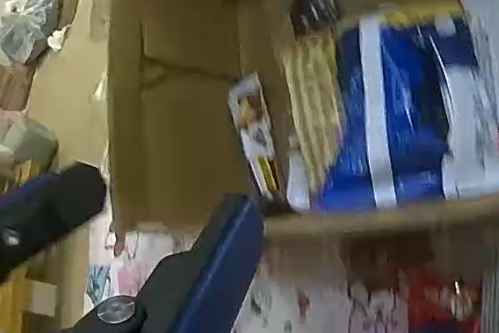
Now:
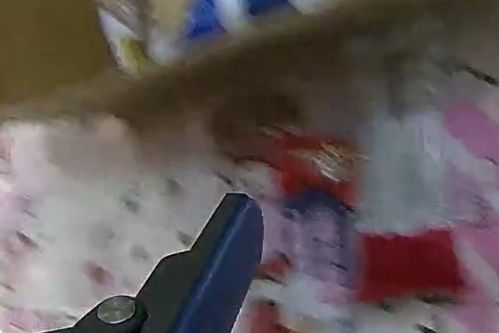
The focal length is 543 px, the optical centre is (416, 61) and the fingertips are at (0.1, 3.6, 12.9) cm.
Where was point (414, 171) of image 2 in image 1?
out of view
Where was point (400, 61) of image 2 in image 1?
out of view
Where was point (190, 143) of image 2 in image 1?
[324, 266]
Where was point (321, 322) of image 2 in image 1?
out of view
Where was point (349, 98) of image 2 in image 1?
[480, 251]
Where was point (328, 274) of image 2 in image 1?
out of view
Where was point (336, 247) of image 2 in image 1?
out of view
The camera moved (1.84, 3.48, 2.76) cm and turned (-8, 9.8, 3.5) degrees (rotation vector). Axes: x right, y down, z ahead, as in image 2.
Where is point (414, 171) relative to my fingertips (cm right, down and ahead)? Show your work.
Same point in image 1: out of view, so can't triangulate
Estimated depth ≈ 20.7 cm
Right of the camera = (x - centre x) * depth / focal length = (414 - 416) * 20.7 / 543 = -0.1 cm
Down from the camera = (y - centre y) * depth / focal length = (171 - 61) * 20.7 / 543 = 4.2 cm
Offset = (right, down, depth) - fingertips = (-0.1, 4.2, 20.7) - (0.1, 3.6, 12.9) = (-0.2, 0.6, 7.8) cm
If I closed now, would that point be between the fingertips? no
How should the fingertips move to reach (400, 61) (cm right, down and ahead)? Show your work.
Same point in image 1: out of view, so can't triangulate
Estimated depth ≈ 21.7 cm
Right of the camera = (x - centre x) * depth / focal length = (400 - 416) * 21.7 / 543 = -0.6 cm
Down from the camera = (y - centre y) * depth / focal length = (61 - 61) * 21.7 / 543 = 0.0 cm
Offset = (right, down, depth) - fingertips = (-0.6, 0.0, 21.7) - (0.1, 3.6, 12.9) = (-0.7, -3.6, 8.8) cm
If I closed now, would that point be between the fingertips? no
